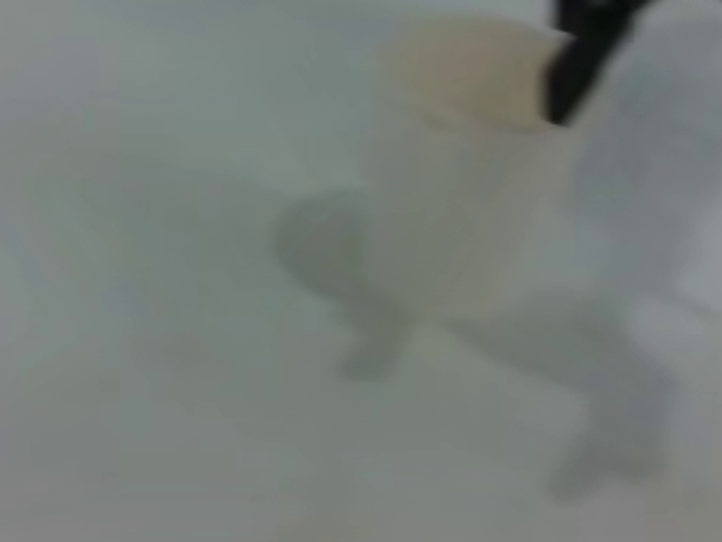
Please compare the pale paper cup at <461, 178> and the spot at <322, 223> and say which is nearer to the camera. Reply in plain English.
Closer: the pale paper cup at <461, 178>
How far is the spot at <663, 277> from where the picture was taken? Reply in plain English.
473 mm.
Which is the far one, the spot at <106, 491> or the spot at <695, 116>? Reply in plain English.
The spot at <695, 116>, it's more distant.
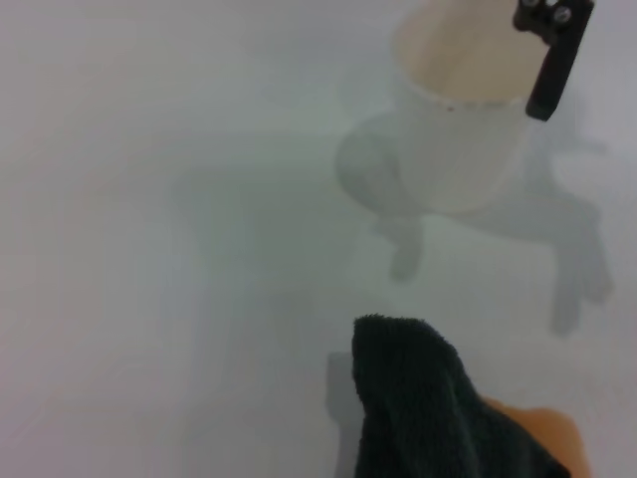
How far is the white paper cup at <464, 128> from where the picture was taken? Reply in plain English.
235 mm.
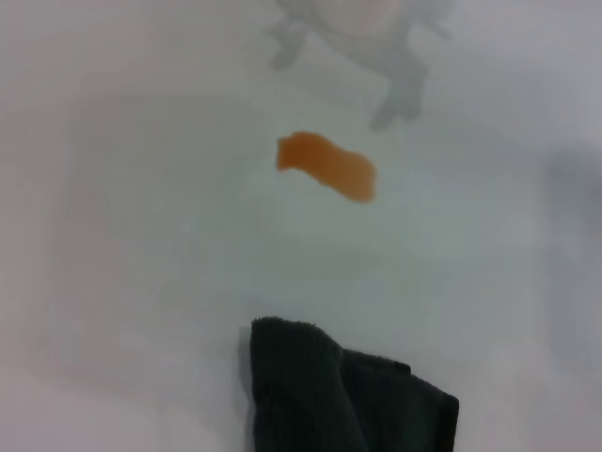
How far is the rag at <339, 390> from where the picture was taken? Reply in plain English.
238 mm.
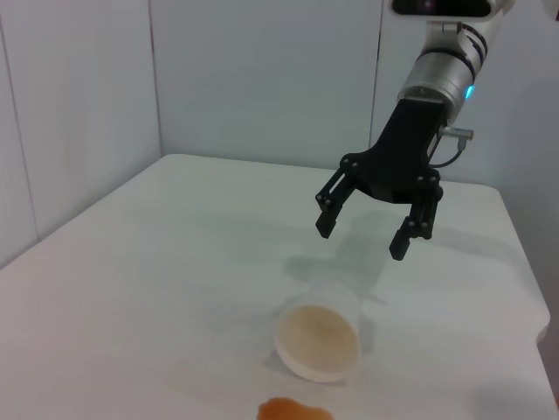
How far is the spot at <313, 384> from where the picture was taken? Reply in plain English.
448 mm.
